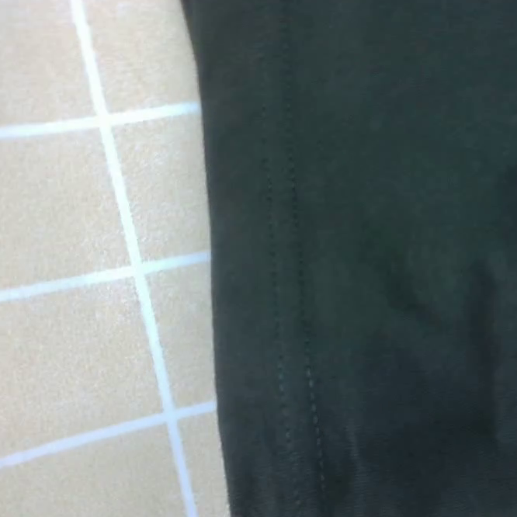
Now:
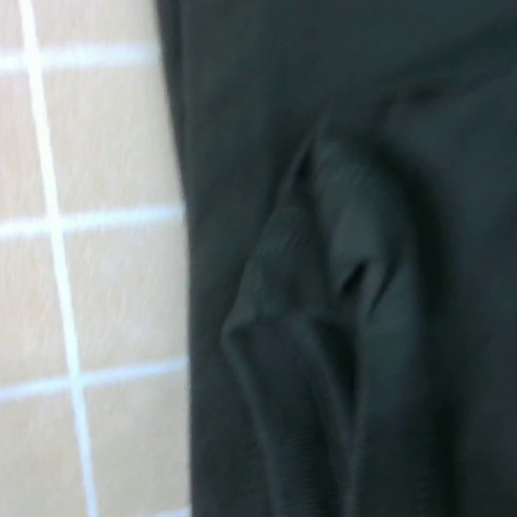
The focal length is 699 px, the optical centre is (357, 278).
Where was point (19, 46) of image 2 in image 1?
out of view
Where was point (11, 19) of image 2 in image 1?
out of view
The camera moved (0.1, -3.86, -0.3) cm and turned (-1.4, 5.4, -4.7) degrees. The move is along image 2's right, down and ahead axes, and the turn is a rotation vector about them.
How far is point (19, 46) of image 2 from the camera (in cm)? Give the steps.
In image 1: out of view, so can't triangulate
Estimated depth: about 18.0 cm
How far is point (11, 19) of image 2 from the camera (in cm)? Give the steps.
In image 1: out of view, so can't triangulate
Estimated depth: about 17.9 cm
